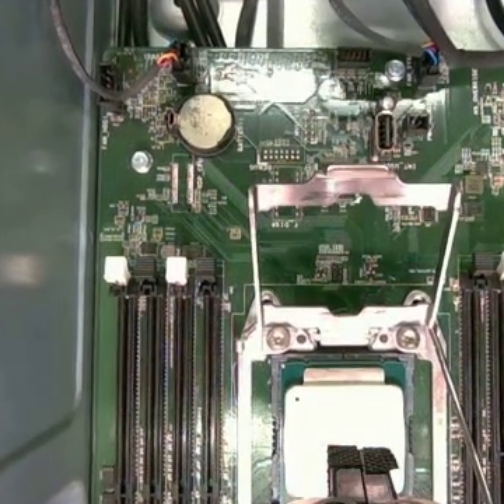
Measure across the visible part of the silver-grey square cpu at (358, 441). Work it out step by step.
Real size: about 4.3 cm
Endpoints: (283, 441), (405, 441)
Size in the image = 405 - 283 = 122 px
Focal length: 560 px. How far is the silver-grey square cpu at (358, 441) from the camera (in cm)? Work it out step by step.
Distance from the camera = focal length * real size / size in the image = 560 * 4.3 / 122 = 19.7 cm
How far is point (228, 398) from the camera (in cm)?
19.9
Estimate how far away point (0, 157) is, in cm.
14.4
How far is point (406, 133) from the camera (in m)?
0.203
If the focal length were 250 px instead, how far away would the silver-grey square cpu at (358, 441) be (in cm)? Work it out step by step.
Distance from the camera = focal length * real size / size in the image = 250 * 4.3 / 122 = 8.8 cm
